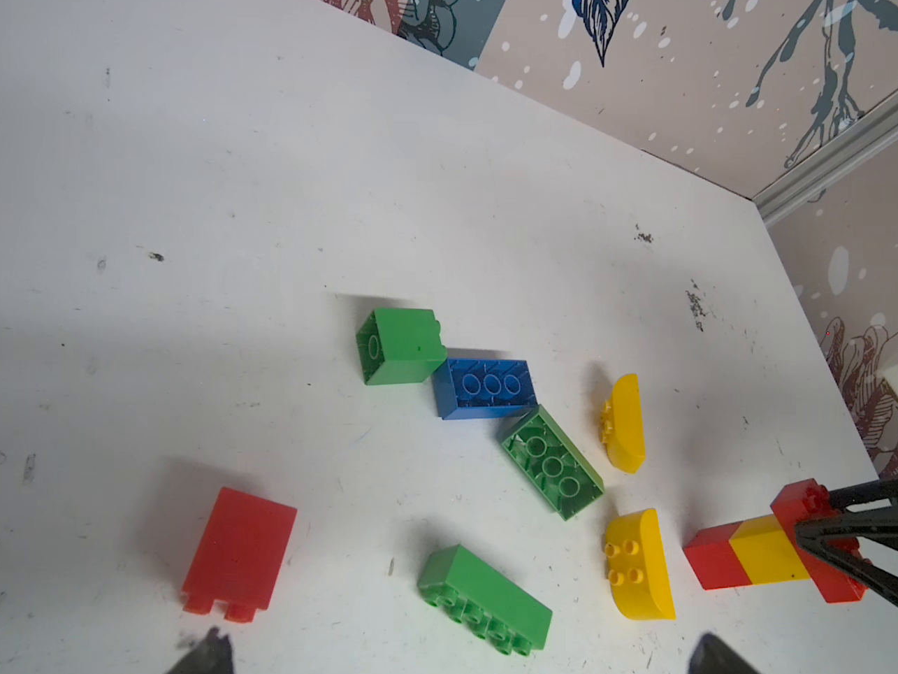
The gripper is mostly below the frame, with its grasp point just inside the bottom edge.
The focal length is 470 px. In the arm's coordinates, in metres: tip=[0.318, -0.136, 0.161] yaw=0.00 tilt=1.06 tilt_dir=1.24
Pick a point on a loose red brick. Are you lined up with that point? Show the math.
Loose red brick: pixel (240, 551)
Spot straight below the gripper: (287, 662)
Gap right in the picture ~ -0.031 m
Gap up in the picture ~ 0.035 m
Picture right, in the arm's axes = (cos(yaw), sin(yaw)) = (cos(0.00), sin(0.00)) = (1.000, 0.000)
Picture up, in the arm's axes = (-sin(yaw), cos(yaw)) = (0.000, 1.000)
Move = gap right * picture right + gap up * picture up = -0.031 * (1.000, 0.000) + 0.035 * (0.000, 1.000) = (-0.031, 0.035) m
New position = tip + move = (0.318, -0.136) + (-0.031, 0.035) = (0.287, -0.101) m
Length of the move = sqrt((-0.031)**2 + 0.035**2) = 0.047 m
Lined up (within 0.02 m)? 0.047 >= 0.02, so no
